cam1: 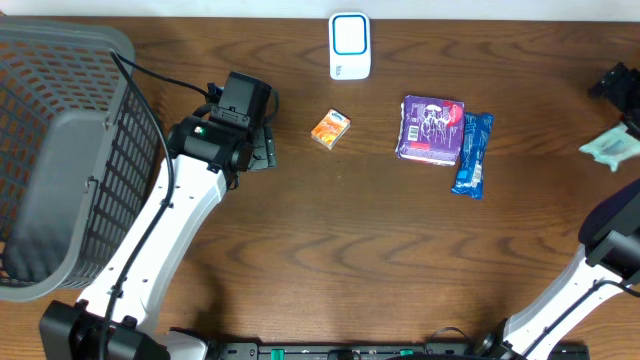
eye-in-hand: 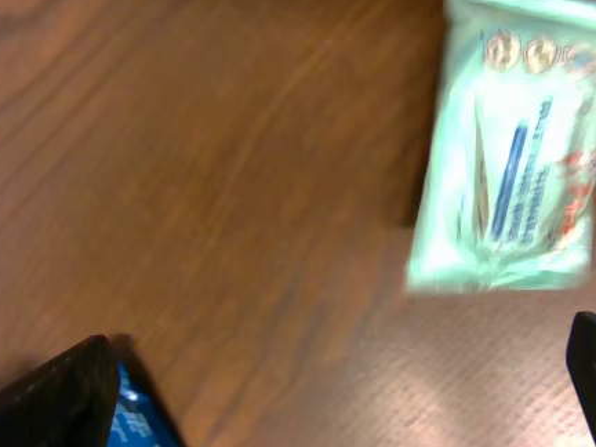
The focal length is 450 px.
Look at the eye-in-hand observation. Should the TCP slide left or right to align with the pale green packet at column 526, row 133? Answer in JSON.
{"result": "right"}
